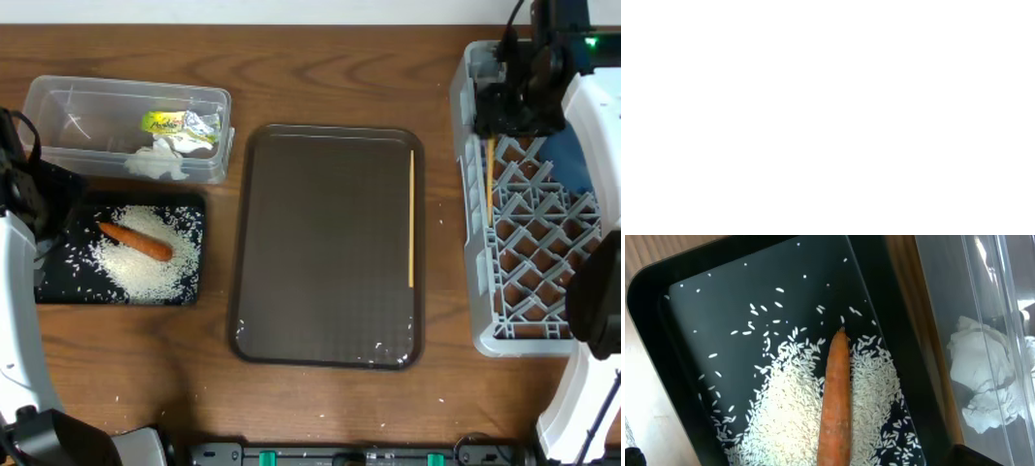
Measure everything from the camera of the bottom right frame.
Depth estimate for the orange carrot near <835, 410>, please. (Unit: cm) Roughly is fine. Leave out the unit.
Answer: 26
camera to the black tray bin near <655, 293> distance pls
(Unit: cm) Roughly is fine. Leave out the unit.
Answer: 23
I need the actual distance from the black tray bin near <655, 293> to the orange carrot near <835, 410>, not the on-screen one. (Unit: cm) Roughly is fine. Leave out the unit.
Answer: 17
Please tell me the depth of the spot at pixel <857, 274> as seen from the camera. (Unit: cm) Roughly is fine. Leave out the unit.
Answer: 27
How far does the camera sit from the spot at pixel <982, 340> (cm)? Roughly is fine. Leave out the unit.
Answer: 28
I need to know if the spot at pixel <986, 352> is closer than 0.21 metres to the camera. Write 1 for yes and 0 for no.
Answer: 0
